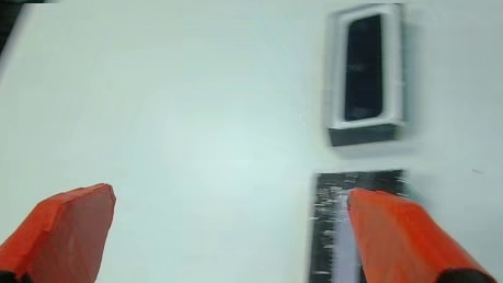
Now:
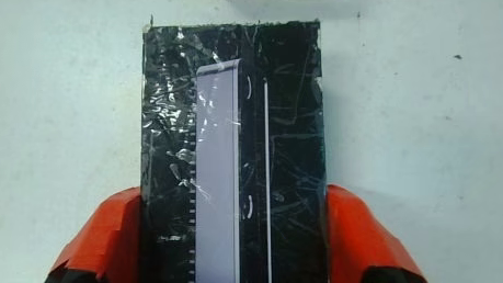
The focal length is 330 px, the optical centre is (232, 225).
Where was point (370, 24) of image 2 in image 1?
[417, 157]
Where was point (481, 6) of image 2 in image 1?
[493, 139]
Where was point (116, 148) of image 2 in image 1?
[268, 230]
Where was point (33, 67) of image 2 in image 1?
[227, 188]
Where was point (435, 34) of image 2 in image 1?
[460, 160]
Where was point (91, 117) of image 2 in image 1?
[255, 213]
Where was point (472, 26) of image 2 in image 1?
[486, 153]
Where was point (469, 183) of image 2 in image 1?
[486, 250]
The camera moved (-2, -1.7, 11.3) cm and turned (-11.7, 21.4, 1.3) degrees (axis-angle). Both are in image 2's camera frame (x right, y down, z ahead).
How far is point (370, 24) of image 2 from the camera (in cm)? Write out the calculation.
Same point in image 1: (417, 157)
Lens distortion: small
With the camera's turn undone = (417, 157) rotated by (11.7, -21.4, -1.3) degrees = (281, 93)
Shift in x = 281 − 370 = -89 px
Pixels from centre = 281 − 232 = 49 px
Depth = (focal length × move right − pixels from centre × move ahead) ÷ shift = (330 × (-2) − 49 × 11.3) ÷ (-89) = (-660 − 553.7) ÷ (-89) = -1213.7 ÷ (-89) = 13.6 cm
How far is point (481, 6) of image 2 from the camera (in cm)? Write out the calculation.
Same point in image 1: (493, 139)
Lens distortion: too large to triangulate
Depth by eye ≈ 13.2 cm
